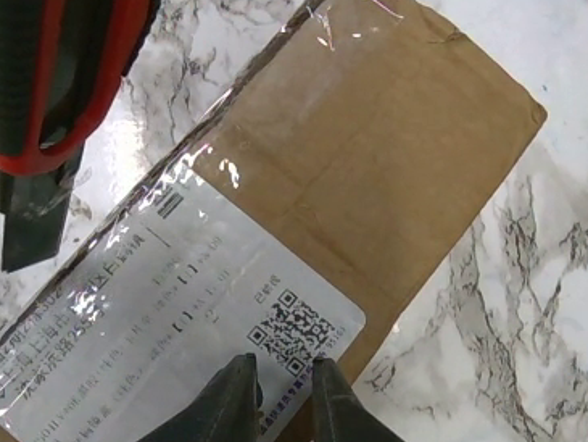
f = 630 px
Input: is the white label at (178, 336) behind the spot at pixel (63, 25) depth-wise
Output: Yes
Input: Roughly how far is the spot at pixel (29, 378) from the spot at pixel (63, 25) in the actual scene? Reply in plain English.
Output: I'd say 8.8 cm.
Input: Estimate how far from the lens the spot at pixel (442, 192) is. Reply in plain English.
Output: About 16.9 cm.
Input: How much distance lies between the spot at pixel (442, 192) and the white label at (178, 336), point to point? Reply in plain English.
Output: The distance is about 7.8 cm.
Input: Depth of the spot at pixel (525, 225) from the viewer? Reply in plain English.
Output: Around 25.2 cm.
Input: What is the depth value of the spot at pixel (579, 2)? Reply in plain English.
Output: About 28.8 cm from the camera.
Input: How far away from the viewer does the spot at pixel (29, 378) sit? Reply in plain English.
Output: Roughly 14.3 cm from the viewpoint.
